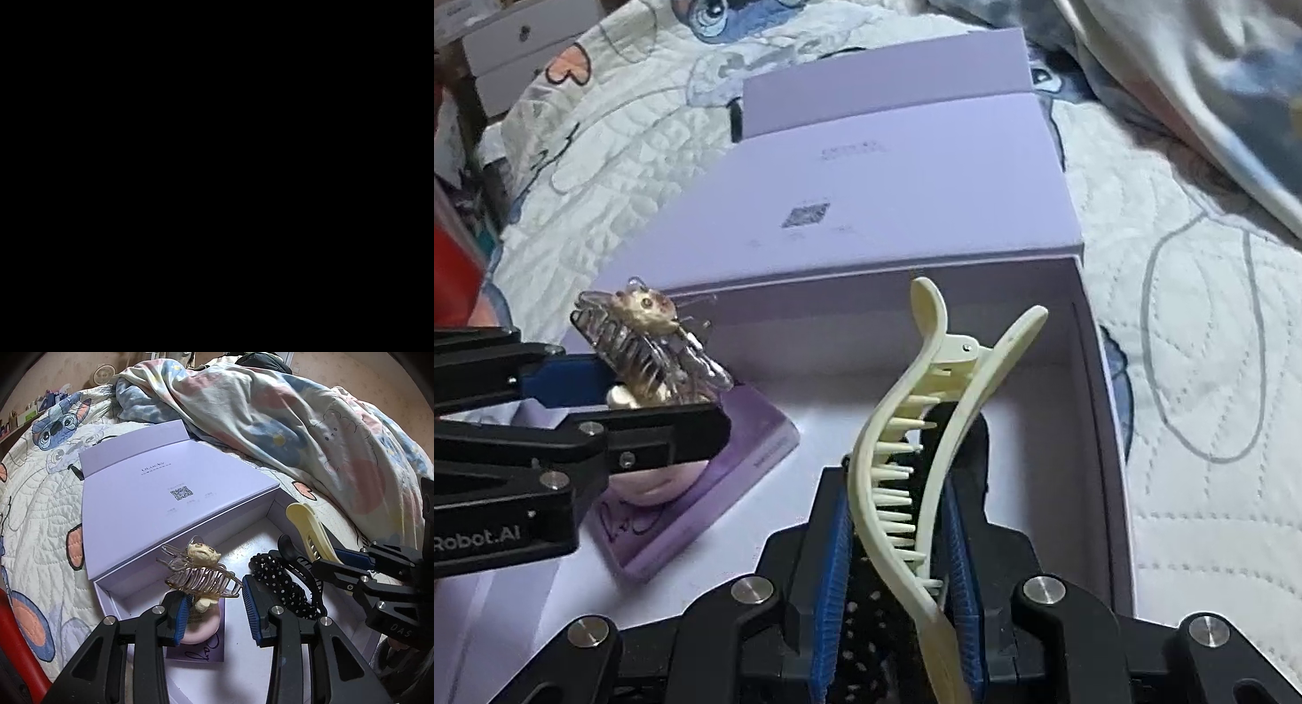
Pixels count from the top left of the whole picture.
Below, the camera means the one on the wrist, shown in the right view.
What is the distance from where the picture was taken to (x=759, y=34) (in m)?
0.532

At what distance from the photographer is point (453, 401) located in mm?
145

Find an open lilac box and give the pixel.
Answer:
(903, 269)

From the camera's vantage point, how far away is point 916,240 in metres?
0.194

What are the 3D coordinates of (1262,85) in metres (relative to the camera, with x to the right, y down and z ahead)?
(0.224, -0.153, 0.225)

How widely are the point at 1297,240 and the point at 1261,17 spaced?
152 mm

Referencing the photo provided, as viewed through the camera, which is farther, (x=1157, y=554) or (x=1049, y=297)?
(x=1049, y=297)

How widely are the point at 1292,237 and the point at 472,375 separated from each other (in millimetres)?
370

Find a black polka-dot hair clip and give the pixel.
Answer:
[852,658]

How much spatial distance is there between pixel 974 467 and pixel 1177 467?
0.100 metres

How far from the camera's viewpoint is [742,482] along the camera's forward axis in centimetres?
20.3

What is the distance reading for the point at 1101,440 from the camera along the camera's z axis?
141 mm

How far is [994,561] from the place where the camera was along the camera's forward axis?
8.6 centimetres

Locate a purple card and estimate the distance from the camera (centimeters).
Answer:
(696, 489), 19.4 centimeters

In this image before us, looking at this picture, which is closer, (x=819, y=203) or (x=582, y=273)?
(x=819, y=203)

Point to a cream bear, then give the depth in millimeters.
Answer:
(648, 339), 166 millimeters

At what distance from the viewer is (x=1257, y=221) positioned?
0.234 m

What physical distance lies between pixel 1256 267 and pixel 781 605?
25.4cm

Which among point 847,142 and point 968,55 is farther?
point 968,55

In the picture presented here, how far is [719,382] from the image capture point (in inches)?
7.17

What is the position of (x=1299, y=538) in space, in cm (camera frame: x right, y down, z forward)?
(14.4, 6.5, 13.4)
